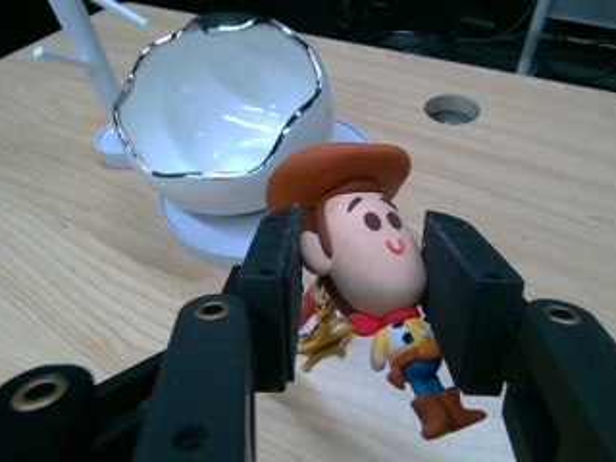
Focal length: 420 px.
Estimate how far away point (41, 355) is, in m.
0.25
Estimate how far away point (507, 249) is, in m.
0.27
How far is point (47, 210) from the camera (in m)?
0.33
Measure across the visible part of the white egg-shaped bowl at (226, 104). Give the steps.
Physical size ≈ 13.0 cm
Edges: (150, 185), (294, 33)
Apparent size = √((294 - 150)² + (185 - 33)²) = 209 px
